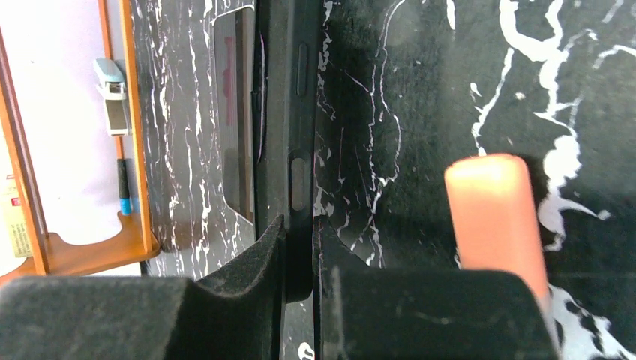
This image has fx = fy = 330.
The depth of pixel (357, 61) is 0.148m.
The depth of pixel (414, 134) is 0.130m.
The depth of pixel (40, 141) is 0.564m.
The depth of pixel (614, 274) is 0.087m.
